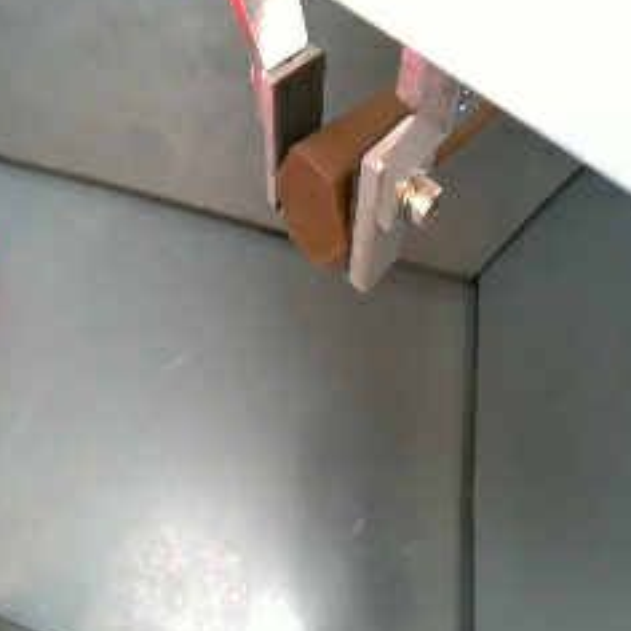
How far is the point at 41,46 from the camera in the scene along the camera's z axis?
11.88 inches

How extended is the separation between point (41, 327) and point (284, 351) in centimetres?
15.8

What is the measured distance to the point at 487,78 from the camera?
72 mm

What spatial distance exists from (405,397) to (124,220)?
0.22 metres

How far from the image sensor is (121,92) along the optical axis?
296 mm

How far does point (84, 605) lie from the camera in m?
0.19

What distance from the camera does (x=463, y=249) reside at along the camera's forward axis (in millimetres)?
273

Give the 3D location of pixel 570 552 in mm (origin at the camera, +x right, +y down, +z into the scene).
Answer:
(104, 72, 173)

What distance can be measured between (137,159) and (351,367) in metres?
0.19

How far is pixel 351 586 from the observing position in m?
0.20

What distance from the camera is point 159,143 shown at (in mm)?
297

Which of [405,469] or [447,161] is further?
[447,161]

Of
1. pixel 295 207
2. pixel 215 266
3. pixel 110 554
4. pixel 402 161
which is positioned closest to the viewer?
pixel 402 161

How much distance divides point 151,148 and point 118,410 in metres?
0.15

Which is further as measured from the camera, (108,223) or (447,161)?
(108,223)

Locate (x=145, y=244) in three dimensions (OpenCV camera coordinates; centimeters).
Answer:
(-12.1, -3.8, 29.4)

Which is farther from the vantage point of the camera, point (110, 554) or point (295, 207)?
point (110, 554)

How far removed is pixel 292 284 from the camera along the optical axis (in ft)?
0.92

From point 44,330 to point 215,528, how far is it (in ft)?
0.50

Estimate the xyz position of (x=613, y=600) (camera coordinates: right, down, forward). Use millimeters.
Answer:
(110, 79, 158)

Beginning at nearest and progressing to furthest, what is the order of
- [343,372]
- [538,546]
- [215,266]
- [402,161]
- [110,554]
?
[402,161]
[538,546]
[110,554]
[343,372]
[215,266]

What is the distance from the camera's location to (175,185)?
300mm
